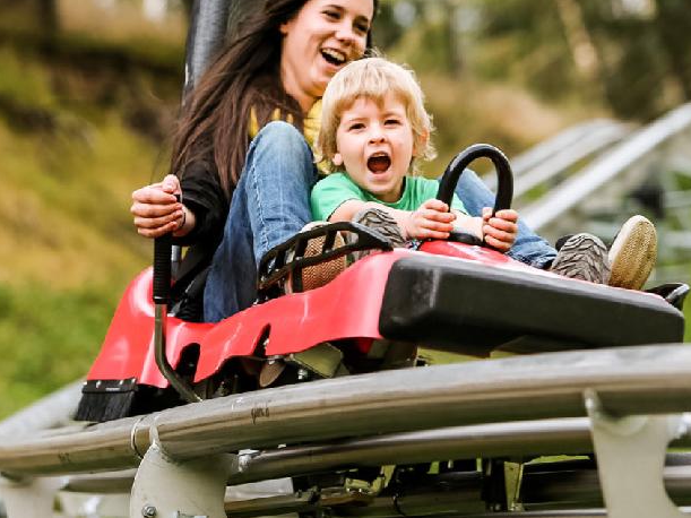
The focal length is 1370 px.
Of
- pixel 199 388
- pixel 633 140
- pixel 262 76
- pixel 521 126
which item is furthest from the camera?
pixel 521 126

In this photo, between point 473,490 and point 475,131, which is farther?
point 475,131

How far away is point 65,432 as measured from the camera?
3.14 m

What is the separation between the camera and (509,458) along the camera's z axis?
2345 millimetres

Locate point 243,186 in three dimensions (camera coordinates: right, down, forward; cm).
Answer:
(-20, -14, 272)

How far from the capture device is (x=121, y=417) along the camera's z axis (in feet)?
9.68

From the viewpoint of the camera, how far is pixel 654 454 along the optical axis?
1842 millimetres

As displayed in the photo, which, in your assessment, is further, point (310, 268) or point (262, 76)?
point (262, 76)

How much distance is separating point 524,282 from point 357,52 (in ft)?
4.45

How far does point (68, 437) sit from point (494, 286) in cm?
125

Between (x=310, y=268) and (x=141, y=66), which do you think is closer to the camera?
(x=310, y=268)

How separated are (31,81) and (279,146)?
9.04 metres

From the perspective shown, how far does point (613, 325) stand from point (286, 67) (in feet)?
4.71

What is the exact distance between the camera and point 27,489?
367 cm

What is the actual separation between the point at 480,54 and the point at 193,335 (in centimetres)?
2366

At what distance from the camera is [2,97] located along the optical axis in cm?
1072

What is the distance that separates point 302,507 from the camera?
279 cm

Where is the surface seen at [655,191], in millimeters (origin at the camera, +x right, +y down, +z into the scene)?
(1929, -419, 8568)

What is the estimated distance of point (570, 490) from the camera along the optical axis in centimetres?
241

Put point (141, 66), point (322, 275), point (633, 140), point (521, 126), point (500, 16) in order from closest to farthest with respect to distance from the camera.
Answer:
point (322, 275)
point (633, 140)
point (141, 66)
point (521, 126)
point (500, 16)

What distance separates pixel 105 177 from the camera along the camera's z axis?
1038 cm

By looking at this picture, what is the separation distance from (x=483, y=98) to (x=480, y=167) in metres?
3.49

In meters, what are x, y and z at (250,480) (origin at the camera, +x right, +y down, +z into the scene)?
(-0.19, 0.43, 2.67)
